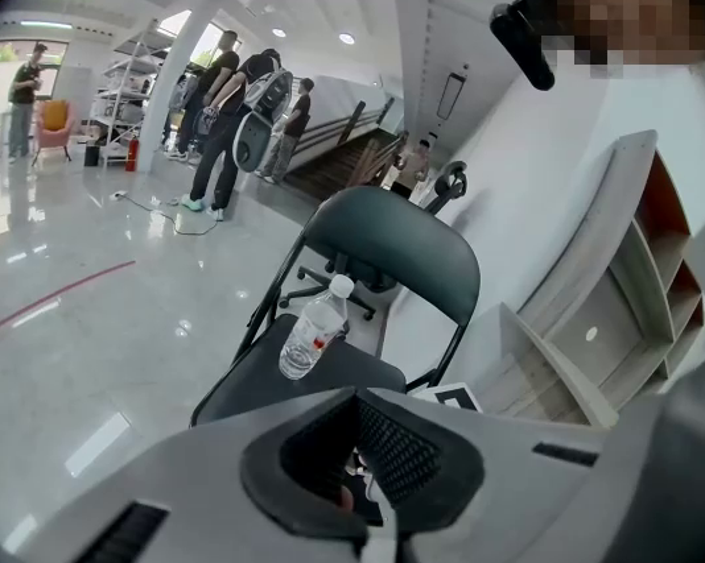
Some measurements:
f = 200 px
Measure how far the point at (514, 385) and the point at (240, 318) are from each other.
A. 75.8 in
B. 122.5 in
C. 47.0 in
C. 47.0 in
What distance separates the point at (295, 310) from the camera?
A. 12.0 in
B. 23.3 in
C. 45.3 in
D. 88.1 in
C. 45.3 in
The point at (240, 318) closer than the point at (240, 274)?
A. No
B. Yes
B. Yes
